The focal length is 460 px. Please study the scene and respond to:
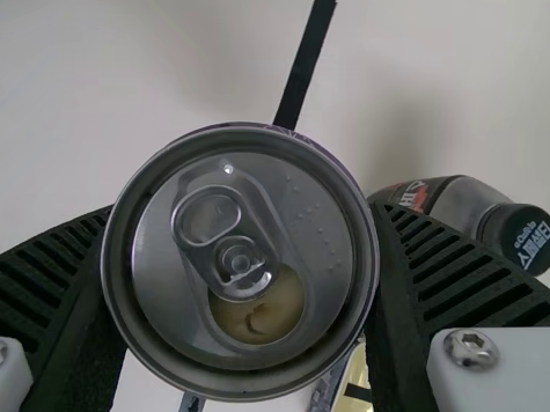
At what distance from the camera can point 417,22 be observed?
0.400 metres

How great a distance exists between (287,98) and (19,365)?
1.090 feet

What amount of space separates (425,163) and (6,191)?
339mm

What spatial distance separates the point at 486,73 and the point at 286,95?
0.197 metres

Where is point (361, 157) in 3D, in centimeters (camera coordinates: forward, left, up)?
(39.0, -7.5, 4.2)

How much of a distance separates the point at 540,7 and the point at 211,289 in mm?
485

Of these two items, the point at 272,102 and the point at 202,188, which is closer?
the point at 202,188

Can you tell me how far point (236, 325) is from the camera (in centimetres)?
9.2

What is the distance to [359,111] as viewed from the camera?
38.9 centimetres

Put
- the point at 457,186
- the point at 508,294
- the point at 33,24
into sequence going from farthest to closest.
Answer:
the point at 33,24
the point at 457,186
the point at 508,294

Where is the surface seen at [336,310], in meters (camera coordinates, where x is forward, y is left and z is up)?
(0.093, -0.012, -0.021)

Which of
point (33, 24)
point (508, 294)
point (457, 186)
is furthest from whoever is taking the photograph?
point (33, 24)

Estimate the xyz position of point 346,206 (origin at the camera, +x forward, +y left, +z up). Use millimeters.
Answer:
(93, -15, 0)

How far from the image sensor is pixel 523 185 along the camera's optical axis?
42.8 cm

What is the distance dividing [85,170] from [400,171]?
25.9 cm

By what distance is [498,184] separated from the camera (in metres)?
0.421

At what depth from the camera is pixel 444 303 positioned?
81 mm

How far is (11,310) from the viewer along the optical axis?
79 mm

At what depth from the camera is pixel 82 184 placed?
342 millimetres

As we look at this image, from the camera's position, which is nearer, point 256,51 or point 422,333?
point 422,333

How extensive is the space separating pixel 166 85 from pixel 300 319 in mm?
301

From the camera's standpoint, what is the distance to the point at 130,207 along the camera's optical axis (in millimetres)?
93
